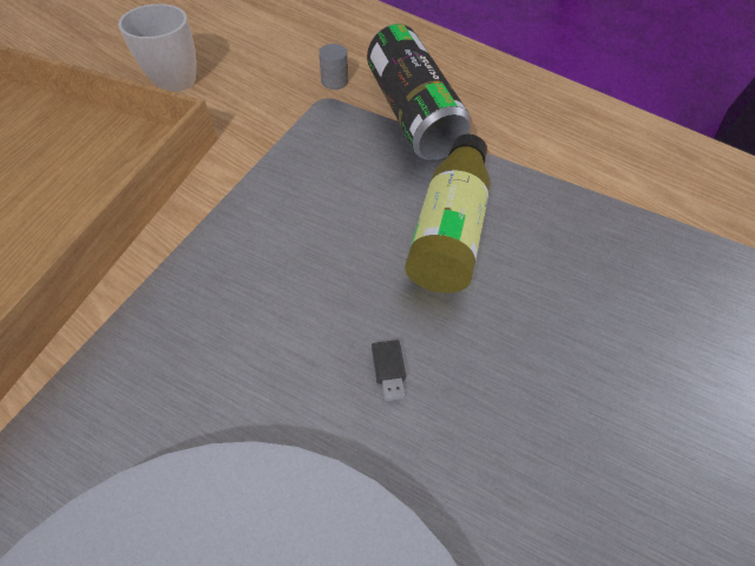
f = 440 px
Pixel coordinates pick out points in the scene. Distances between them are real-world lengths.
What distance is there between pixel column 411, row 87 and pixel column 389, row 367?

23.3 centimeters

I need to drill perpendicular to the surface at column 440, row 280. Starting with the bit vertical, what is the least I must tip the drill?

90 deg

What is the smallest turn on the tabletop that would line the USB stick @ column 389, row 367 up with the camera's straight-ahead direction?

12 deg

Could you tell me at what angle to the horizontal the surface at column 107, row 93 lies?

90 deg

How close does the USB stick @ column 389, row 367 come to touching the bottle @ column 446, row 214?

4.8 centimeters

